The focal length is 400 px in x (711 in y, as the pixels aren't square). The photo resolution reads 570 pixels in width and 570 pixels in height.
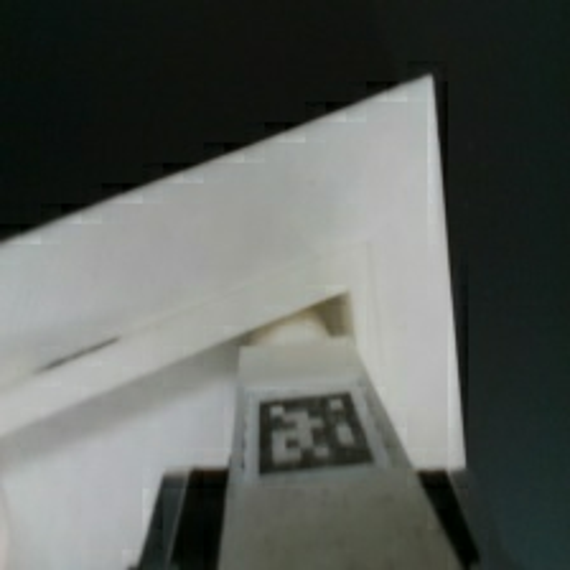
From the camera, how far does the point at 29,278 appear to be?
106mm

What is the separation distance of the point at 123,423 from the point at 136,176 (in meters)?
0.048

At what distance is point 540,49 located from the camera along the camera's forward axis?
13.2cm

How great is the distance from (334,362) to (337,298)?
2.5 centimetres

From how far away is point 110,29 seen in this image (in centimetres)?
12.6

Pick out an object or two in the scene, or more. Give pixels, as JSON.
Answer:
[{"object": "tagged leg", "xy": [306, 433]}]

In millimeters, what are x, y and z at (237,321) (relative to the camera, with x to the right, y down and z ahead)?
(-14, 6, 109)

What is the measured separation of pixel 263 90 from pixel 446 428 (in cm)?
8.0

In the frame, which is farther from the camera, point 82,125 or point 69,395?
point 82,125

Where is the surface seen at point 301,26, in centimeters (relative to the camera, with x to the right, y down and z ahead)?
(0.4, -4.6, 12.8)

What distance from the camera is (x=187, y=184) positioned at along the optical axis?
4.13 inches

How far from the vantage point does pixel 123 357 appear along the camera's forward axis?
0.358 feet

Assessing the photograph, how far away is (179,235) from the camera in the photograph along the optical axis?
10.6 centimetres

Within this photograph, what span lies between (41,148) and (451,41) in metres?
0.134

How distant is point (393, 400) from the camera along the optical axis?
113mm

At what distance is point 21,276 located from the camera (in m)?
0.106

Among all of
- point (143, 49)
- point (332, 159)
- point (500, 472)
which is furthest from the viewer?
point (500, 472)

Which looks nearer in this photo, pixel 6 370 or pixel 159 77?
pixel 6 370
